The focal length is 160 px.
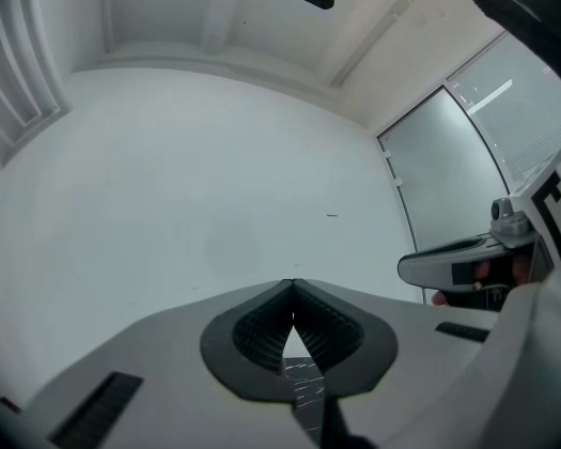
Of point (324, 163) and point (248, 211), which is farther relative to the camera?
point (324, 163)

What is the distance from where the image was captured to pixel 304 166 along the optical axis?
38.05 inches

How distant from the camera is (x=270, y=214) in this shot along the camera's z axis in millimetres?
820

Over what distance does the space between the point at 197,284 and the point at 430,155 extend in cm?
193.7

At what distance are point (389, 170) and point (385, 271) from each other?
3.287 feet

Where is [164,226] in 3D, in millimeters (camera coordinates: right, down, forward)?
(-499, 18, 622)

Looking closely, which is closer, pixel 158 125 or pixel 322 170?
pixel 158 125

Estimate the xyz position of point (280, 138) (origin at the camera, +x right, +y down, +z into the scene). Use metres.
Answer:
(-0.006, -0.555, 0.949)

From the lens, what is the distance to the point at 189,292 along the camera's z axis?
2.015ft

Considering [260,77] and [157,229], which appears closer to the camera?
[157,229]

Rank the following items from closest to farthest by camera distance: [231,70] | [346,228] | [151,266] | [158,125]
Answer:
[151,266] < [158,125] < [346,228] < [231,70]

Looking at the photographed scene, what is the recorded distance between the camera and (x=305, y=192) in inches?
36.43

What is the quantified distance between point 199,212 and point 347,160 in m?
1.107

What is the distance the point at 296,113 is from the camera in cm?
106.5

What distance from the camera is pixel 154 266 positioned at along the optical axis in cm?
57.8

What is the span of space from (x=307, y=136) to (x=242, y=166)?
56.5cm

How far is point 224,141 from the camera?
80.0 cm

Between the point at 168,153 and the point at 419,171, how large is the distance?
1.900 m

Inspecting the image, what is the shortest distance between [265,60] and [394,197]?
205.6cm

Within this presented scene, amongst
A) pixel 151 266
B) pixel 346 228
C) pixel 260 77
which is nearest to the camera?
pixel 151 266

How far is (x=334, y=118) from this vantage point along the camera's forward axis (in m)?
1.249

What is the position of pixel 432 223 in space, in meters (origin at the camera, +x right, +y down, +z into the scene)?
(1.311, 0.035, 1.066)

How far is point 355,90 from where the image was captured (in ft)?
5.195
